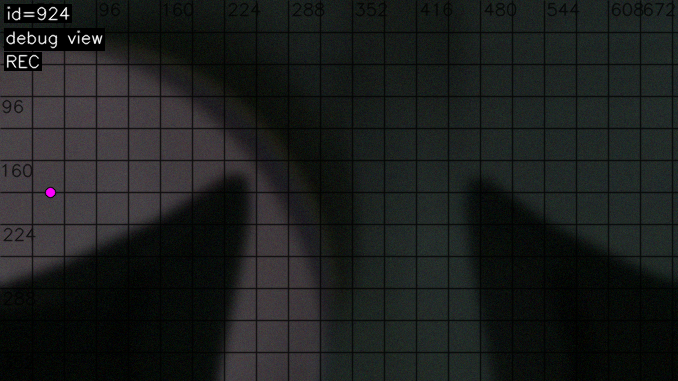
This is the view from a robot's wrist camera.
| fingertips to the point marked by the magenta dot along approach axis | 5 cm |
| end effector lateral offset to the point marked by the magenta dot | 14 cm to the left |
